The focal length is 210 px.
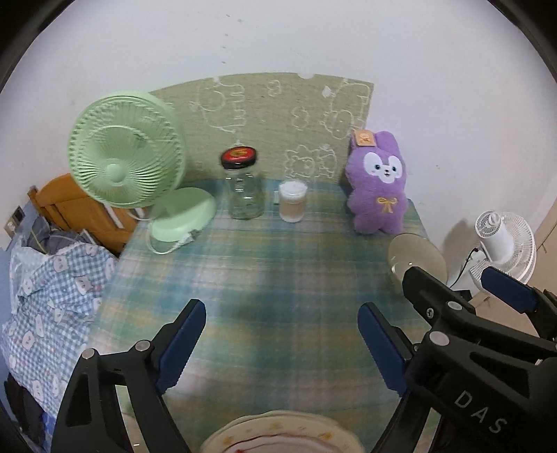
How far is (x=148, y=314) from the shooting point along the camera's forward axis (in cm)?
31.0

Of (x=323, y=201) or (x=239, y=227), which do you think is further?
(x=323, y=201)

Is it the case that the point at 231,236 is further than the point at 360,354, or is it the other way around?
the point at 231,236

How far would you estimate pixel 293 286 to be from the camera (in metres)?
0.35

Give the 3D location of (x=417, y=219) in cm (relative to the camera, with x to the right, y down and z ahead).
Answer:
(34.3, -6.0, 45.7)

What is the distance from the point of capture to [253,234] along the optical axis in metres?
0.43

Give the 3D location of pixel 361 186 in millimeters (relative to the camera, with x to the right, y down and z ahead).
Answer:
(161, -113, 396)

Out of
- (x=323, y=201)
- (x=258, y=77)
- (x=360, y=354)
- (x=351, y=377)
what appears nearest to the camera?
(x=351, y=377)

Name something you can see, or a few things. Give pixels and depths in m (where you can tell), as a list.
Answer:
- small lidded cup (292, 202): 0.405 m
- clear glass jar (243, 188)
- cream plate (278, 433)
- green desk fan (128, 149): 0.217 m
- green mat (272, 118): 0.403 m
- plaid-covered worktop (264, 272): 0.370 m

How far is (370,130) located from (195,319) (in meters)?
0.48

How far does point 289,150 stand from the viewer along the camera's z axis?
0.46 m

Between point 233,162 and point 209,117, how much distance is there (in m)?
0.17

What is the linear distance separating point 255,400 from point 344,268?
0.27m

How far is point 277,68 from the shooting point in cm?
31.4

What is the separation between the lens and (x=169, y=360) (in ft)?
0.22

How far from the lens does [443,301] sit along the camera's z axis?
2.89 inches

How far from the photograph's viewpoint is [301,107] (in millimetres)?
379

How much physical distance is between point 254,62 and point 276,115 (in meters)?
0.13
